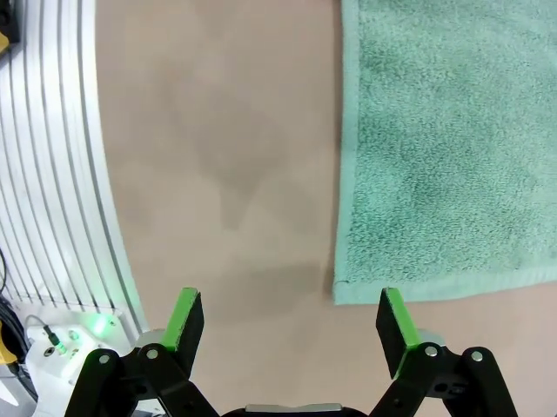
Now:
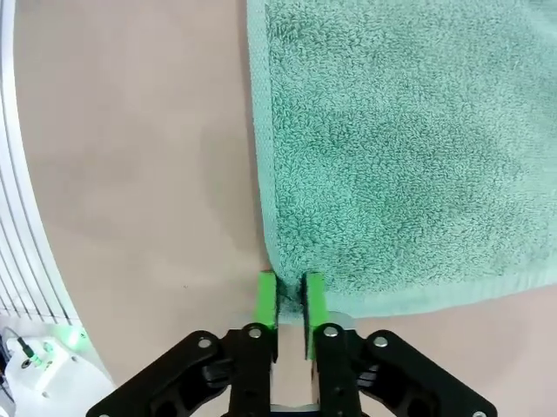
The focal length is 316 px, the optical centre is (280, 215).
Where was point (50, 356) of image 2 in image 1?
[76, 344]
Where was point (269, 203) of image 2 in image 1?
[347, 202]
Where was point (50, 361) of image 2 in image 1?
[76, 349]
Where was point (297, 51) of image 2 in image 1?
[381, 81]
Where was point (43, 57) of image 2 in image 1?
[137, 54]
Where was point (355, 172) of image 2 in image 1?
[416, 181]
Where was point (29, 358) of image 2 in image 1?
[53, 346]
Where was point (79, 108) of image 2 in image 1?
[178, 107]
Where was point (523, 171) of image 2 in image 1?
[539, 184]
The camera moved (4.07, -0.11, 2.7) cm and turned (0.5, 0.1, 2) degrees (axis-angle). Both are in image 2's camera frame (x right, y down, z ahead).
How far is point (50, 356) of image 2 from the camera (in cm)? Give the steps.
Same point in image 1: (76, 344)
Lens distortion: too large to triangulate
Depth by eye ~ 33.1 cm
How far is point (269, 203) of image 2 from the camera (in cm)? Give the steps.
Same point in image 1: (347, 202)
Lens distortion: small
Corrected for the turn = (347, 202) rotated by (-0.5, -0.1, -2) degrees = (346, 202)
Shift in x = 346 - 269 = 77 px
Pixels from centre = 346 - 280 = 66 px
Depth = (focal length * move right - pixels from centre * move ahead) / shift = (316 * 4.07 - 66 * 2.7) / 77 = (1286.12 - 178.2) / 77 = 1107.92 / 77 = 14.4 cm
